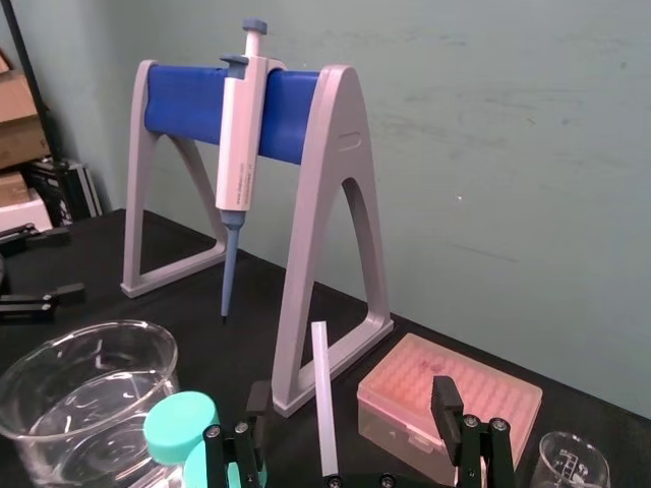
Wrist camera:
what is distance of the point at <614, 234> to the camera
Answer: approx. 21.4 inches
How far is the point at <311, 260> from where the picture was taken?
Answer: approx. 12.1 inches
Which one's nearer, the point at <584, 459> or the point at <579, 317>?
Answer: the point at <584, 459>
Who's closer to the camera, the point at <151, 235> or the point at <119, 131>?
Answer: the point at <151, 235>
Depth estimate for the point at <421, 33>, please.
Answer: approx. 23.6 inches
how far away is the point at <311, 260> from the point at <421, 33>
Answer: approx. 18.5 inches
